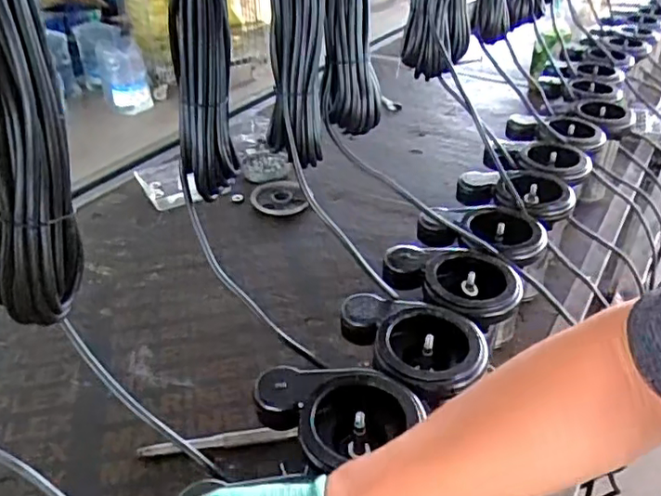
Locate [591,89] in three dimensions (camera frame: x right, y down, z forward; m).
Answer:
(0.563, -0.341, 1.280)

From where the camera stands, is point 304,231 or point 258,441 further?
point 304,231

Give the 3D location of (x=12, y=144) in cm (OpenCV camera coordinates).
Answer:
(-20.6, -6.7, 39.1)

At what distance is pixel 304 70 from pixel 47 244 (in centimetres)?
40.3

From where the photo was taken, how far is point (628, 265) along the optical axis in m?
1.021

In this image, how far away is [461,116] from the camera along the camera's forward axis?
1517mm

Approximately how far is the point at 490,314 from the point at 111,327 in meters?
0.541

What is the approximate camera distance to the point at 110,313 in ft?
2.925

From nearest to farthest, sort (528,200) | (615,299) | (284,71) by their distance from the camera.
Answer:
(284,71) < (528,200) < (615,299)

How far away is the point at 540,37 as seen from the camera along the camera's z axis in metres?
1.660

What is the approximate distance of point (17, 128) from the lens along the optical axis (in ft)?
1.272

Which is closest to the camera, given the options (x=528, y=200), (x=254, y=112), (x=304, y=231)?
(x=528, y=200)

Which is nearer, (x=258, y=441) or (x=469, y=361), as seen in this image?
(x=469, y=361)

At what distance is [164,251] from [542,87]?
2.788ft

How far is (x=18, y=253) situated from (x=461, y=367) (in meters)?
0.407

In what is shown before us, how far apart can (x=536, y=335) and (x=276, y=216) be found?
51.6 cm

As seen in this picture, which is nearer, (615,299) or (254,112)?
(615,299)

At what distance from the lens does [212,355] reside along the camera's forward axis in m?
0.863

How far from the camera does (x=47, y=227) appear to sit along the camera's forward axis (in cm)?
41.3

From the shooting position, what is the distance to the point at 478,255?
74.3 cm

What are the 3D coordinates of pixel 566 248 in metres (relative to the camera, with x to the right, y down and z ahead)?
(0.418, 0.001, 1.049)

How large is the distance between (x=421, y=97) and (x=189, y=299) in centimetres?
92.1

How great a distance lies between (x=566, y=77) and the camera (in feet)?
4.361
